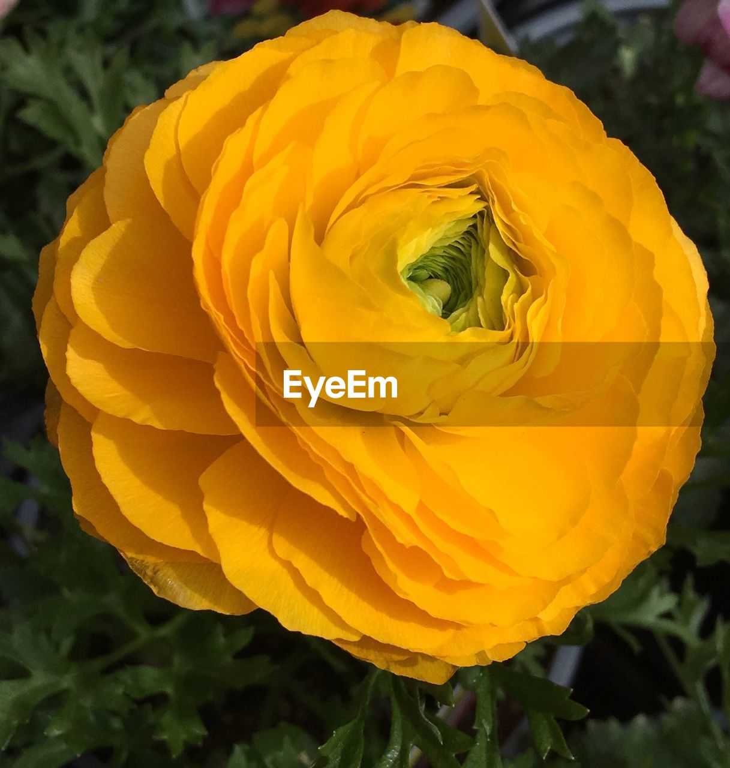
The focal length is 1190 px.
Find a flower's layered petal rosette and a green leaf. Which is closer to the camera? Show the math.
Flower's layered petal rosette: at (422, 298), depth: about 17.1 cm
Green leaf: at (538, 693), depth: about 20.2 cm
Depths: 17.1 < 20.2
Closer: flower's layered petal rosette
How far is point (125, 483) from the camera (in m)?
0.162
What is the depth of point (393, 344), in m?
0.157
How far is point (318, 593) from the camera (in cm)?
16.2
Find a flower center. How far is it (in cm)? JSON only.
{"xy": [463, 276], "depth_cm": 17.6}
